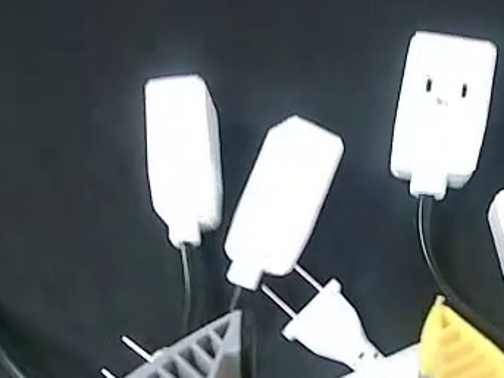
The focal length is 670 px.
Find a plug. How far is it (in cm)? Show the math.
Position in the image: (447, 86)
Opposite edges: (428, 195), (455, 35)
Apparent size = sqrt((455 - 428)^2 + (195 - 35)^2) = 162 px
True size ≈ 5.3 cm
Distance = focal length * true size / apparent size = 670 * 5.3 / 162 = 21.9 cm
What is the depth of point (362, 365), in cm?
20.3
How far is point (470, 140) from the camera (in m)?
0.212
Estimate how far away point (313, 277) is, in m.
0.221
